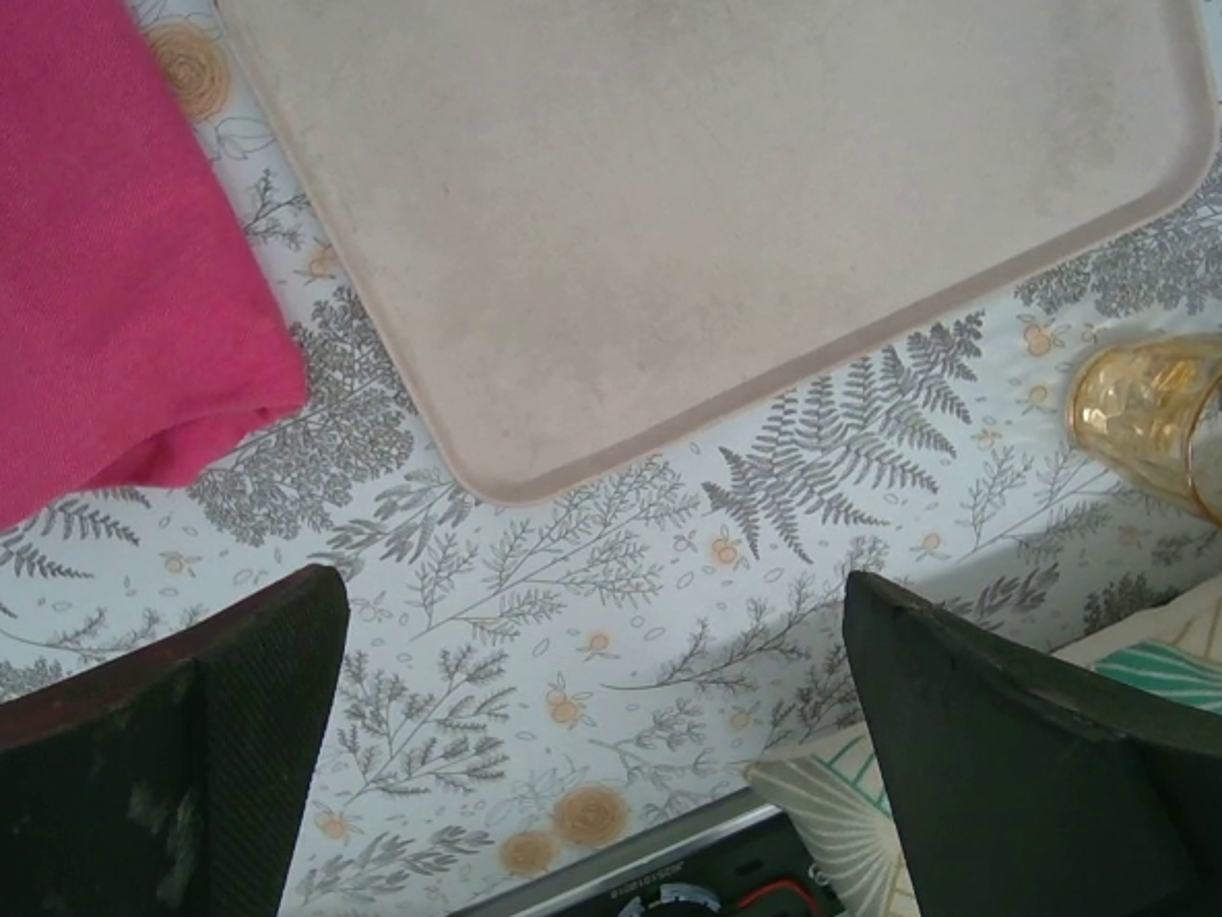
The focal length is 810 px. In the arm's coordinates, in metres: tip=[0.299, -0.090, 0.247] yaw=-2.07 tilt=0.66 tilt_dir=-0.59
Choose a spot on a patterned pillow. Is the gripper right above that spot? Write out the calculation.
Patterned pillow: at (1185, 651)
Spot straight below the gripper: (560, 415)
Error right in the image ~ 0.267 m
Error up in the image ~ -0.096 m
Image right, in the arm's axes = (cos(yaw), sin(yaw)) = (cos(-2.07), sin(-2.07)) = (-0.479, -0.878)
Image up, in the arm's axes = (-sin(yaw), cos(yaw)) = (0.878, -0.479)
Move = error right * image right + error up * image up = 0.267 * (-0.479, -0.878) + (-0.096) * (0.878, -0.479) = (-0.212, -0.188) m
Target = tip + move = (0.299, -0.090) + (-0.212, -0.188) = (0.087, -0.278) m
Distance to move = sqrt((-0.212)**2 + (-0.188)**2) = 0.283 m
Lined up (within 0.02 m)? 0.283 >= 0.02, so no
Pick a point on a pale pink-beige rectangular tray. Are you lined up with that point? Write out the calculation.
Pale pink-beige rectangular tray: at (618, 211)
Spot straight below the gripper: (560, 415)
Error right in the image ~ 0.027 m
Error up in the image ~ 0.091 m
Image right, in the arm's axes = (cos(yaw), sin(yaw)) = (cos(-2.07), sin(-2.07)) = (-0.479, -0.878)
Image up, in the arm's axes = (-sin(yaw), cos(yaw)) = (0.878, -0.479)
Move = error right * image right + error up * image up = 0.027 * (-0.479, -0.878) + 0.091 * (0.878, -0.479) = (0.067, -0.067) m
Target = tip + move = (0.299, -0.090) + (0.067, -0.067) = (0.366, -0.157) m
Distance to move = sqrt(0.067**2 + (-0.067)**2) = 0.095 m
Lined up (within 0.02 m)? 0.095 >= 0.02, so no
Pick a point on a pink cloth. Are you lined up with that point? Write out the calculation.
Pink cloth: at (112, 345)
Spot straight below the gripper: (560, 415)
Error right in the image ~ -0.177 m
Error up in the image ~ 0.037 m
Image right, in the arm's axes = (cos(yaw), sin(yaw)) = (cos(-2.07), sin(-2.07)) = (-0.479, -0.878)
Image up, in the arm's axes = (-sin(yaw), cos(yaw)) = (0.878, -0.479)
Move = error right * image right + error up * image up = -0.177 * (-0.479, -0.878) + 0.037 * (0.878, -0.479) = (0.117, 0.138) m
Target = tip + move = (0.299, -0.090) + (0.117, 0.138) = (0.416, 0.048) m
Distance to move = sqrt(0.117**2 + 0.138**2) = 0.181 m
Lined up (within 0.02 m)? 0.181 >= 0.02, so no
